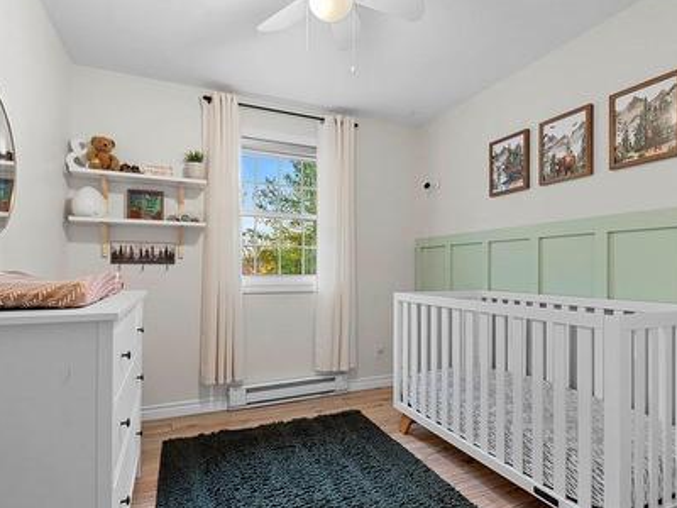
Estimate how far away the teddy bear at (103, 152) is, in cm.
228.5
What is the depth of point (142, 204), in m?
2.457
